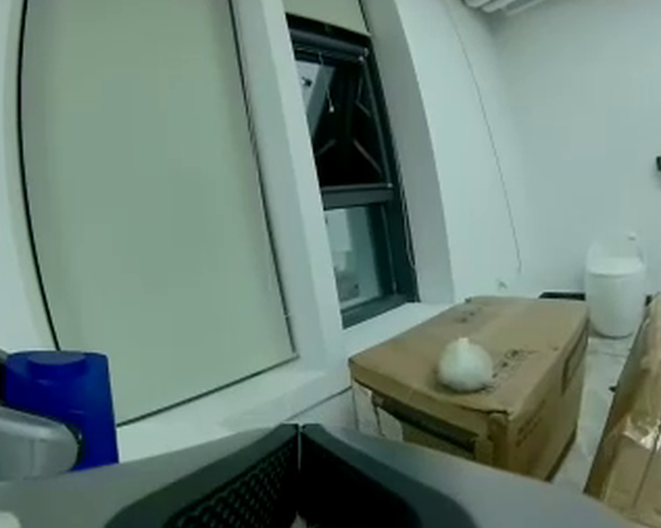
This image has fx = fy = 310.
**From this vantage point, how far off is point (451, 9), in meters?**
~1.66 meters

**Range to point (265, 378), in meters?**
~1.03 meters

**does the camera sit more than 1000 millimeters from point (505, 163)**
Yes

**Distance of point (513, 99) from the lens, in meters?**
~2.08 meters

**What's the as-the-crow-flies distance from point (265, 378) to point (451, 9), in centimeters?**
~235 centimeters

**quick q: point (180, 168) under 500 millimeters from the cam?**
No

